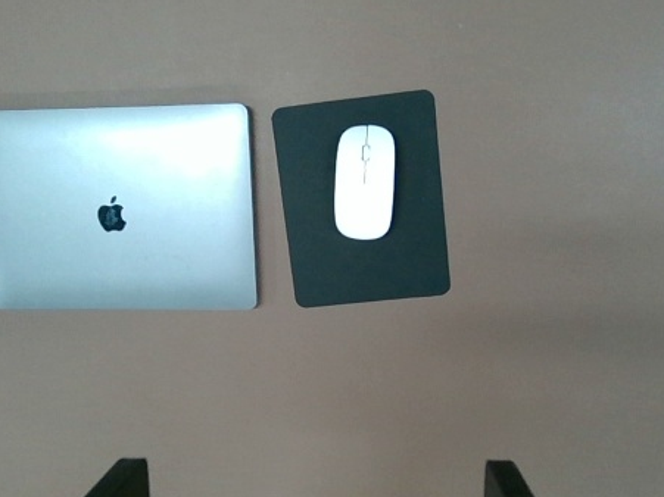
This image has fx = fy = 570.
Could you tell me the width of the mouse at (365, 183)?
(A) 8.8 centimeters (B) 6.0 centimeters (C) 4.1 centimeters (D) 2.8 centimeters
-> B
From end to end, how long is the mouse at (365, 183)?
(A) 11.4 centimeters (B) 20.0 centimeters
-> A
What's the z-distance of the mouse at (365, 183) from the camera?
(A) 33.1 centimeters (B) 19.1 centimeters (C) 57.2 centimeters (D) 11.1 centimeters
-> C
